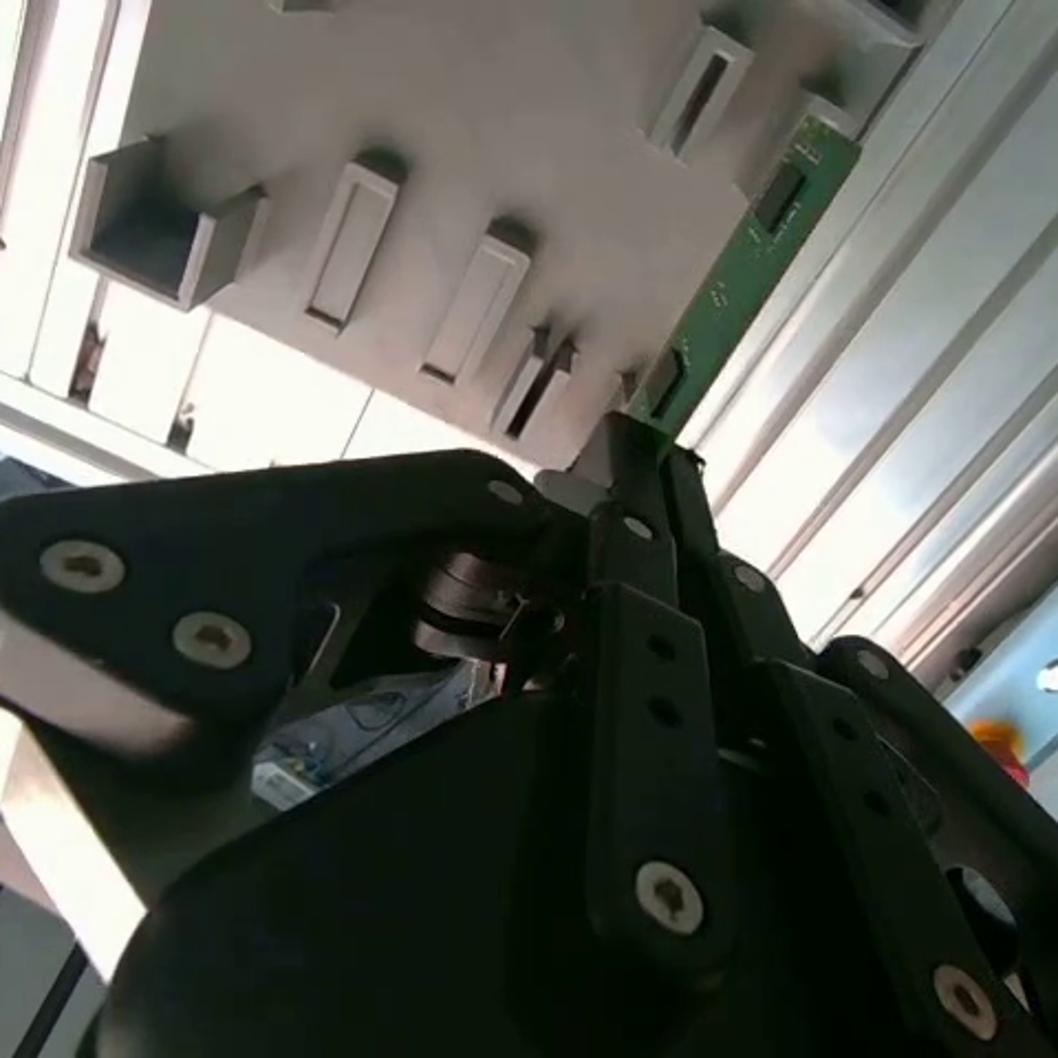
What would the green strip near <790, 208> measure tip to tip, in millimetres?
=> 60 mm
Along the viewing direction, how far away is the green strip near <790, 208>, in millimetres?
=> 156 mm
